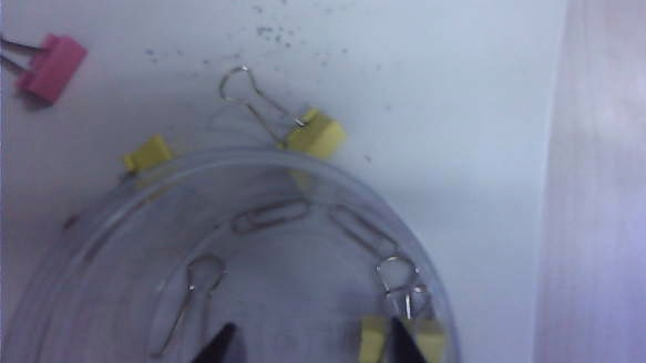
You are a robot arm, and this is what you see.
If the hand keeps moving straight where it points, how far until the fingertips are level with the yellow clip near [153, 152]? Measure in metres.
Around 0.090 m forward.
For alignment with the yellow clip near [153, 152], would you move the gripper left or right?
Going by the photo, left.
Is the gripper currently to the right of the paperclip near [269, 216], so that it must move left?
Yes.
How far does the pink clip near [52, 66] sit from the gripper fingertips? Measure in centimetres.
I'd put it at 16.4 cm.
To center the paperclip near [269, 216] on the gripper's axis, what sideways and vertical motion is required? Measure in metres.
Move 0.025 m left and 0.034 m down.
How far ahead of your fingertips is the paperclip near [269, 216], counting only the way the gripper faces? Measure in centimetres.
Looks like 7.9 cm.
